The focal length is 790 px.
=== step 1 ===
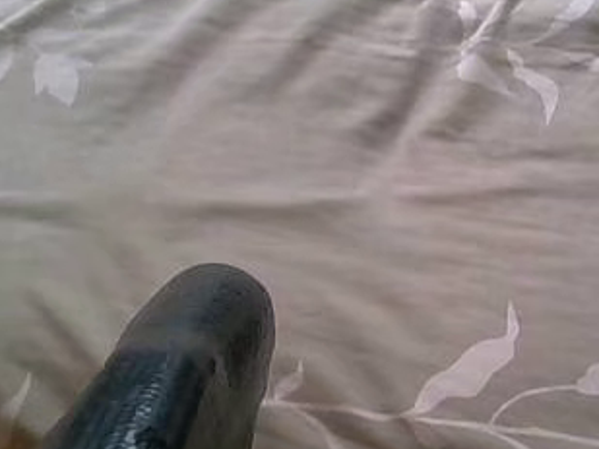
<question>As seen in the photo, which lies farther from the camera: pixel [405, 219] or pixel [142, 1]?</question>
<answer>pixel [142, 1]</answer>
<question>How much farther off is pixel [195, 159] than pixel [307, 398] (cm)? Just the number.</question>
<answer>7</answer>
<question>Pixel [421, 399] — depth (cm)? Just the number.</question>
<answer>35</answer>
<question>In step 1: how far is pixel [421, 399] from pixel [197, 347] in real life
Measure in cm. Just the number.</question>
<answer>29</answer>
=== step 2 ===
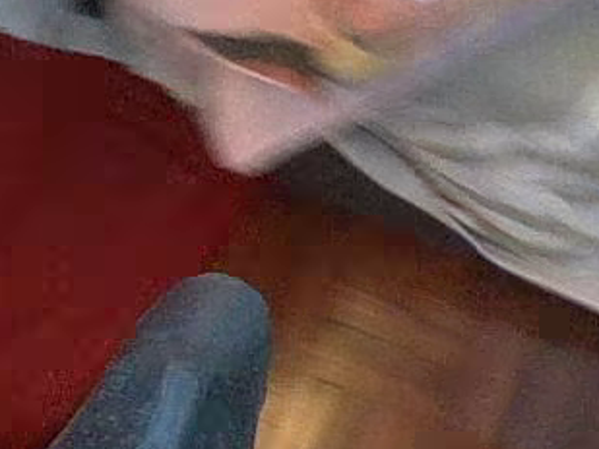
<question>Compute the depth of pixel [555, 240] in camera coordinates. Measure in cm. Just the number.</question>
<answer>38</answer>
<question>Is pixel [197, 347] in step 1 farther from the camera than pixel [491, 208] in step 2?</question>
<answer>Nope.</answer>
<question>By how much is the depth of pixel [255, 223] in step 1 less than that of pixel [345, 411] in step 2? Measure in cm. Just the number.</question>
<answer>26</answer>
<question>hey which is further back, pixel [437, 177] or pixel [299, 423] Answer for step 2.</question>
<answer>pixel [299, 423]</answer>
